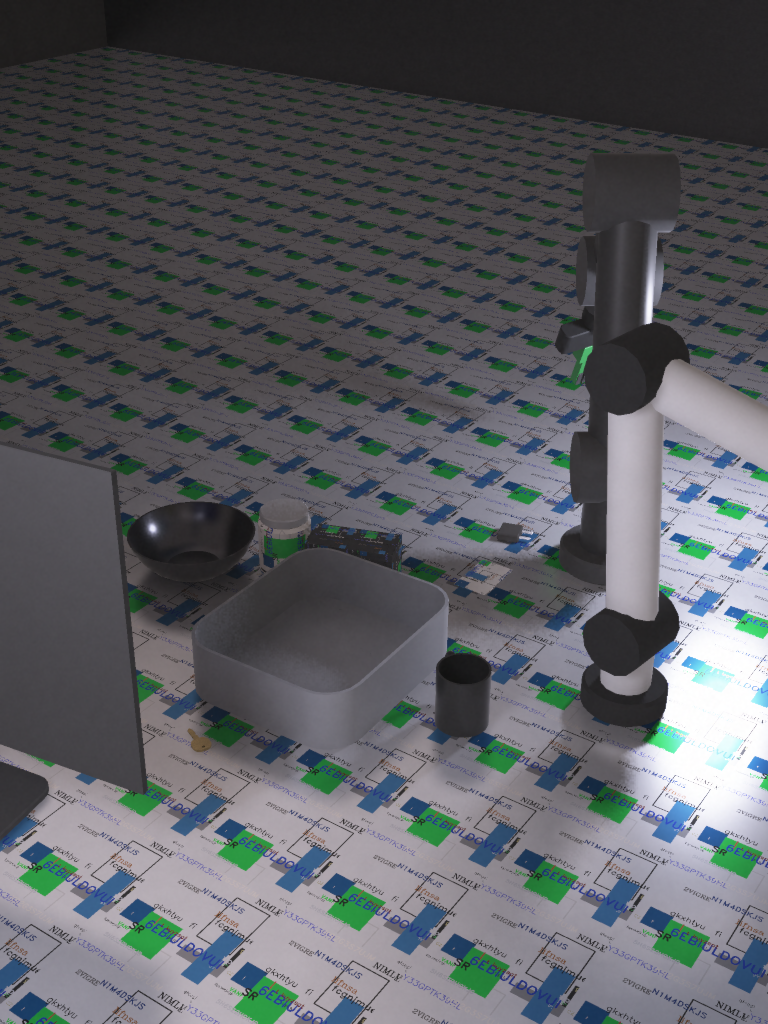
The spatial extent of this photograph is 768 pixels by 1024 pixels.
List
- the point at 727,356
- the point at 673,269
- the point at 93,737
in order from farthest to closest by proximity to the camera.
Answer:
the point at 673,269 > the point at 727,356 > the point at 93,737

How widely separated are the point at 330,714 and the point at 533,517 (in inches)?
26.40

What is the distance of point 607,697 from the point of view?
1.712 m

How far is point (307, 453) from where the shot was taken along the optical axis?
2385 mm

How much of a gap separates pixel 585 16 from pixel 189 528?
3075mm

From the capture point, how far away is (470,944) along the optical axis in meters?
1.397

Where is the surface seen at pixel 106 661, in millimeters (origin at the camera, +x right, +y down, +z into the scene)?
(-275, 148, 1331)

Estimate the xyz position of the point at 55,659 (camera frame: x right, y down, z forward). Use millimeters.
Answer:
(-333, 150, 1364)

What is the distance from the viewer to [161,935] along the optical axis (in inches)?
55.29

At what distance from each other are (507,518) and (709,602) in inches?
14.58

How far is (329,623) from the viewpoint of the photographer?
191.0cm

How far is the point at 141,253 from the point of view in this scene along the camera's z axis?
3.341 meters

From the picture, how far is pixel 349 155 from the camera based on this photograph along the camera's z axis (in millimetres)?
4191

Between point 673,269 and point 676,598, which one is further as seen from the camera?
point 673,269

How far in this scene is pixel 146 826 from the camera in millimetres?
1547

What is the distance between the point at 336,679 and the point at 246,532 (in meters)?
0.355

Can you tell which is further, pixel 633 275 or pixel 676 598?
pixel 676 598

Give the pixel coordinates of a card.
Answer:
(483,577)

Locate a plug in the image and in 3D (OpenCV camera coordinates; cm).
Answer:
[512, 532], at (20.2, 3.2, 211.9)
